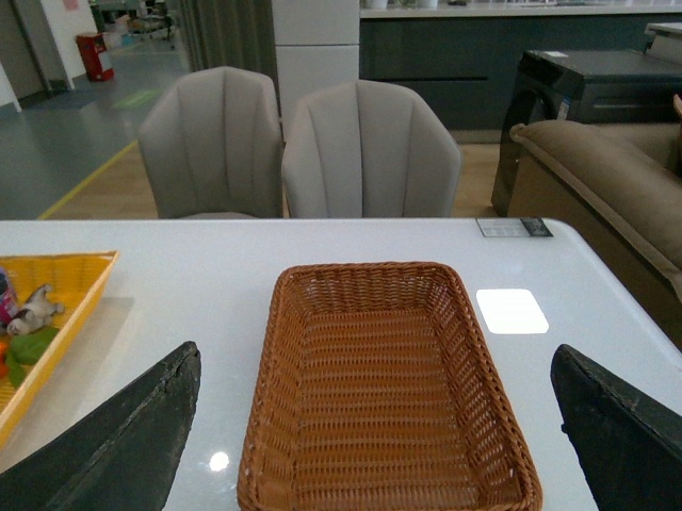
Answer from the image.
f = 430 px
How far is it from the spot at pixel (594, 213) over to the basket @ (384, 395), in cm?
About 103.4 cm apart.
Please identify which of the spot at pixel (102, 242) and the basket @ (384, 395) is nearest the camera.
Closer: the basket @ (384, 395)
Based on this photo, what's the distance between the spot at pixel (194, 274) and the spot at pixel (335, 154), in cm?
Around 54.3 cm.
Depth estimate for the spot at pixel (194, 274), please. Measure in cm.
I'd say 70.1 cm.
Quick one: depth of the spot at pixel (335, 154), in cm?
Close to 109.5 cm.
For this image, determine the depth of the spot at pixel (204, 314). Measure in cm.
The depth is 61.6 cm.
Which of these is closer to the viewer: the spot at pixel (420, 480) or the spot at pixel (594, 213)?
Looks like the spot at pixel (420, 480).
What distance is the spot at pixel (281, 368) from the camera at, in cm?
It's about 46.3 cm away.
